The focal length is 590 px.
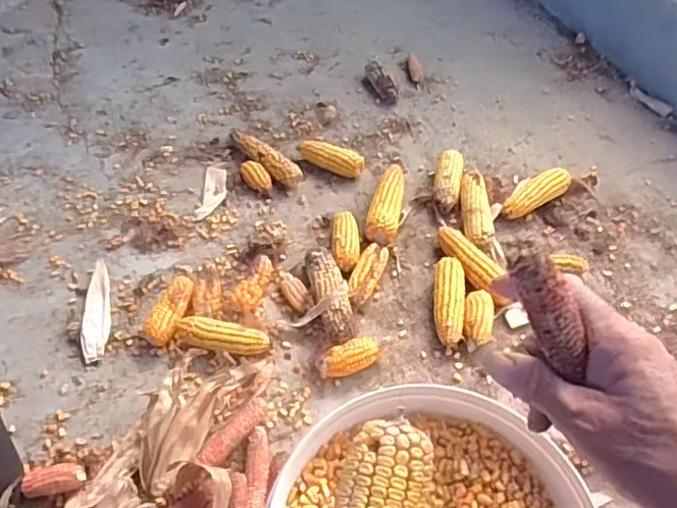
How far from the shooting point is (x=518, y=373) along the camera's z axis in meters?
0.293

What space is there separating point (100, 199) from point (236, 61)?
520 mm

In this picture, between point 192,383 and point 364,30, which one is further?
point 364,30

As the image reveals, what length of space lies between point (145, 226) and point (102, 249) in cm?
7.9

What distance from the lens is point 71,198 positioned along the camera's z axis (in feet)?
3.502

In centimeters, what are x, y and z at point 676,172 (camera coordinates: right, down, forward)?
(65.8, -15.8, 115.2)

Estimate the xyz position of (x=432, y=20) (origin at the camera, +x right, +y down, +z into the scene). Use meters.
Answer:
(0.247, -0.609, 1.548)

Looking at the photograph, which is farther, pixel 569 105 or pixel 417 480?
pixel 569 105

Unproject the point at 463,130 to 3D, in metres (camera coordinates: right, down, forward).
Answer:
(0.260, -0.258, 1.232)

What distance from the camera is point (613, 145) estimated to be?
1.193 metres

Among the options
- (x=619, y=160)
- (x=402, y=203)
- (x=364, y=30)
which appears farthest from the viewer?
(x=364, y=30)

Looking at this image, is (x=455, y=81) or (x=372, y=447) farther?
(x=455, y=81)

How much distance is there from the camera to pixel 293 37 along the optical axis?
1480 mm

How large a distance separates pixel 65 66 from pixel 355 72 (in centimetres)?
66.7

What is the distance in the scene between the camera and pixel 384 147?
1193 millimetres

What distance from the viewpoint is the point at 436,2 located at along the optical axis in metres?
1.617

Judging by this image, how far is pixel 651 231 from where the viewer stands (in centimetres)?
102.9

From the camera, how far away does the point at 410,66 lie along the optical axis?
1372 millimetres

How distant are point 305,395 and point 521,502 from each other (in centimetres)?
36.7

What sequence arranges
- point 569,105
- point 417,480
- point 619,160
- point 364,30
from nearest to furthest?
point 417,480 < point 619,160 < point 569,105 < point 364,30

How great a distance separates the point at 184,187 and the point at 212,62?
44.1 cm

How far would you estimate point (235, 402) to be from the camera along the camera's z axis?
79.4cm

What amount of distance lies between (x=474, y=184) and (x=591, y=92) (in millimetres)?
502
